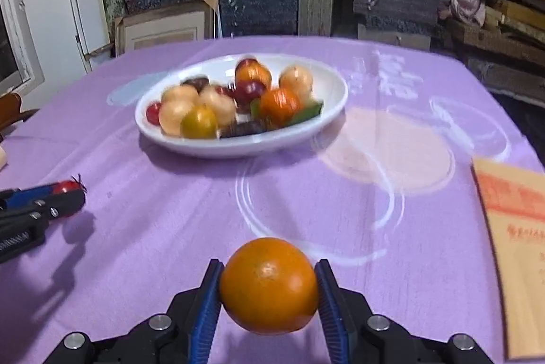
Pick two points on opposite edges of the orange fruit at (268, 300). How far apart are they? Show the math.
Physical size ≈ 3.9 cm
Endpoints: (264, 237), (271, 335)
Apparent size = √((271 - 264)² + (335 - 237)²) = 98 px
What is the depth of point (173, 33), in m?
1.28
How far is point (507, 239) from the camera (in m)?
0.18
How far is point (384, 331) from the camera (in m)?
0.07
